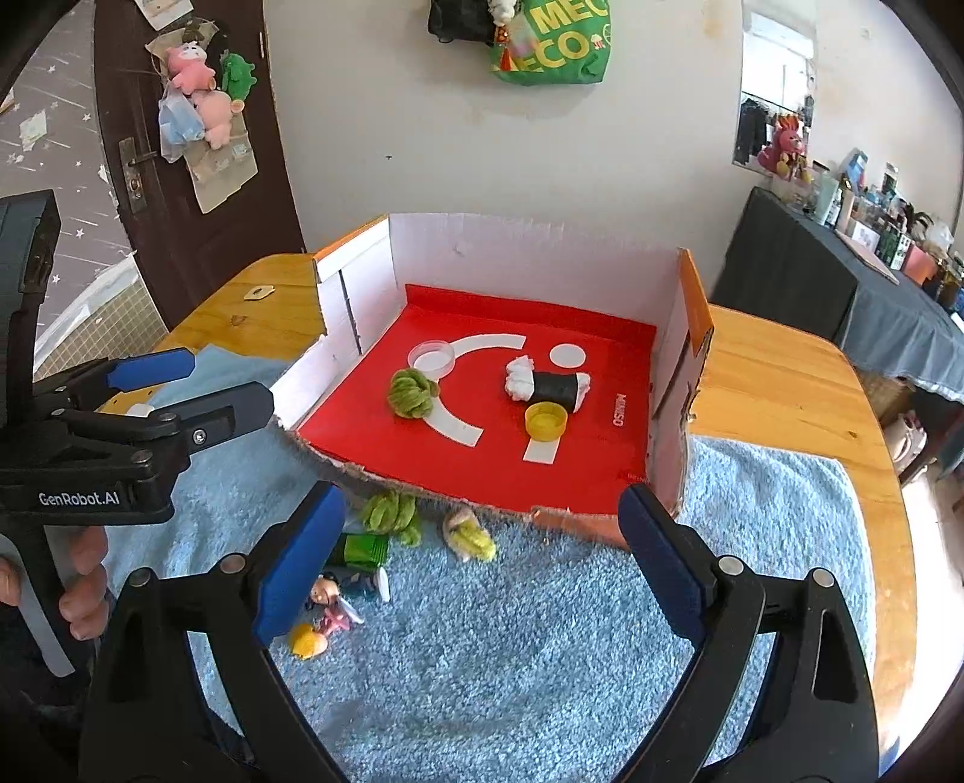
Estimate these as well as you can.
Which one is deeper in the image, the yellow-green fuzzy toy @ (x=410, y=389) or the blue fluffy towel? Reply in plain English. Given the blue fluffy towel and the yellow-green fuzzy toy @ (x=410, y=389), the farther one from the lens is the yellow-green fuzzy toy.
